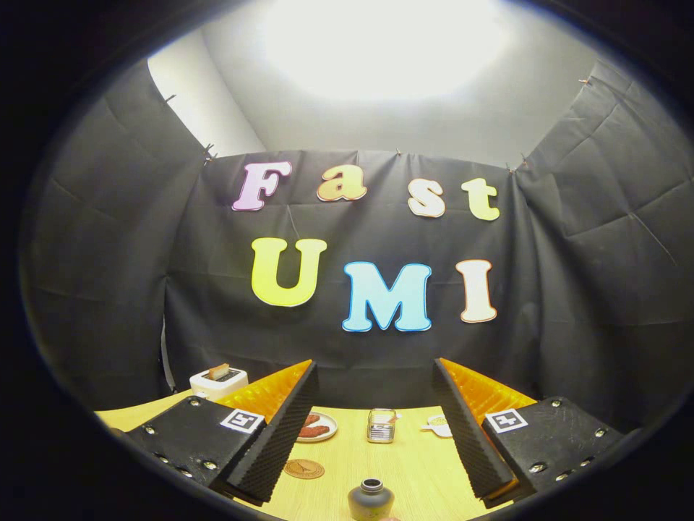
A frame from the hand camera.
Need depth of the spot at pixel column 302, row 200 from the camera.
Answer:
101.6 centimetres.
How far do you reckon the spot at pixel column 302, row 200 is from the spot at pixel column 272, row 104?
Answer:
206.3 centimetres.
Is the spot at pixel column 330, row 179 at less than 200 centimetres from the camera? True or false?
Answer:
True.
